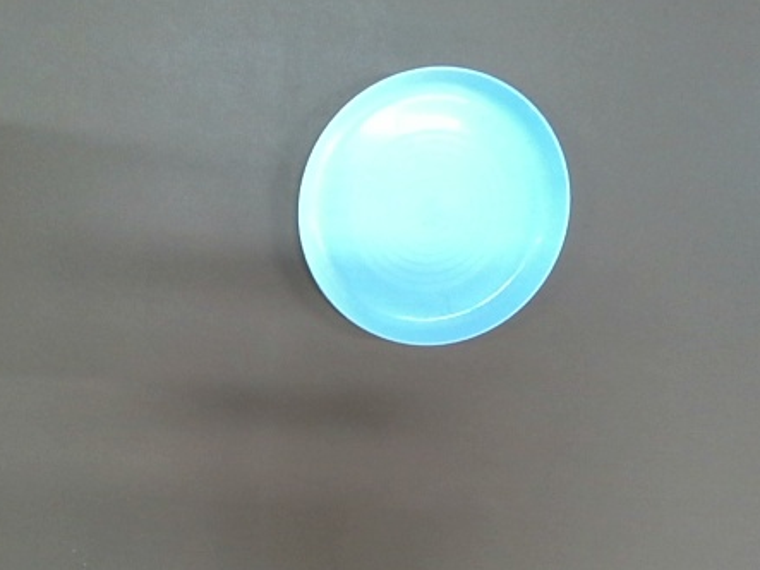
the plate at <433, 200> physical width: 18.7 cm
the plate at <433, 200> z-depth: 46.7 cm
